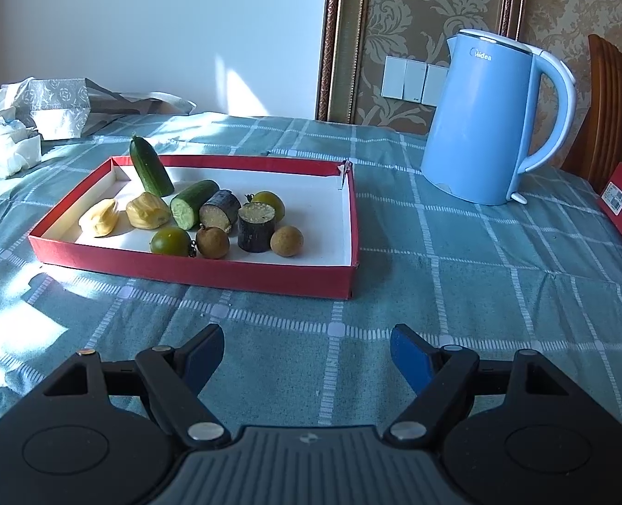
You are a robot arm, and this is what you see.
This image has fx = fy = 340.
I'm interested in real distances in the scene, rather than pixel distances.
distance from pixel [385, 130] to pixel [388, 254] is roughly 366 millimetres
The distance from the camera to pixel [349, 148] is 539 millimetres.
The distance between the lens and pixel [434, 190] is 451 millimetres.
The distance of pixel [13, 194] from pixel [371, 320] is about 524 millimetres.
